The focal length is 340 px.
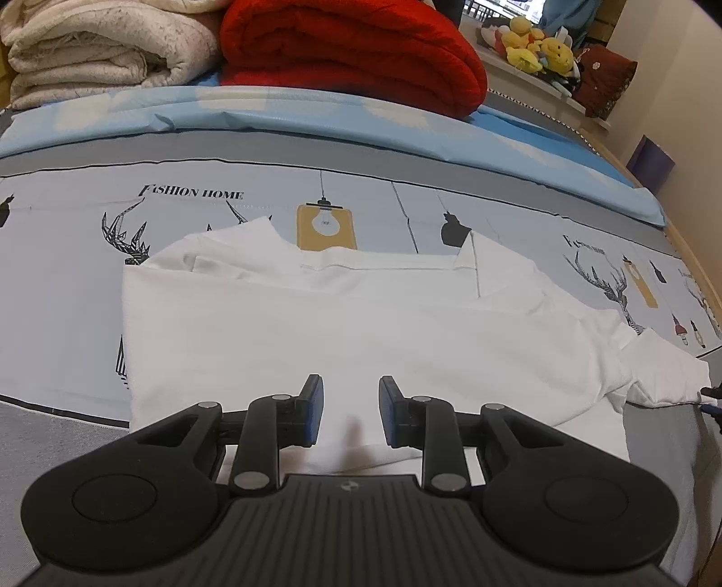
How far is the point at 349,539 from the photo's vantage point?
4.6 centimetres

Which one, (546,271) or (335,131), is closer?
(546,271)

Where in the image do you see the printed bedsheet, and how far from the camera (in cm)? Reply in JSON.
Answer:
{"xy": [68, 253], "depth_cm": 25.0}

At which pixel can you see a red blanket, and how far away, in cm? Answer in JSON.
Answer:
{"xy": [352, 50], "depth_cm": 51.3}

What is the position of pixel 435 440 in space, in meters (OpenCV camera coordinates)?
(0.021, 0.035, 0.078)

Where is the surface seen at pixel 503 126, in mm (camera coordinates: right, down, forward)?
(416, -489, 769)

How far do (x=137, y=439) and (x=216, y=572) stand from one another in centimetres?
4.7

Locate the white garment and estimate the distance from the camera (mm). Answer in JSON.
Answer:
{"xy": [343, 325], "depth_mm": 284}

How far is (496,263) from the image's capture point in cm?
38.2

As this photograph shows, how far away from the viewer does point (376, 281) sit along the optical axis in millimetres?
322

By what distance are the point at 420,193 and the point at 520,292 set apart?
0.629 ft

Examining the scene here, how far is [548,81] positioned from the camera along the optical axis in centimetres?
103.9

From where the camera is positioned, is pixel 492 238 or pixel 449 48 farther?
pixel 449 48

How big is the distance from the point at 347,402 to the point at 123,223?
290 millimetres

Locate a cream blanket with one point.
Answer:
(104, 45)

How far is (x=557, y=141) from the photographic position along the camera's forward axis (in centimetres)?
85.9

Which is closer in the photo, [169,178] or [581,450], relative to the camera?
[581,450]

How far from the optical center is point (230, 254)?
0.283m

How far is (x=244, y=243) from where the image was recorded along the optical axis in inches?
11.74

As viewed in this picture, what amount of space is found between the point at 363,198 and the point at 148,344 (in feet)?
0.958

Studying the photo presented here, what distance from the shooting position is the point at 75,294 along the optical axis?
0.754ft
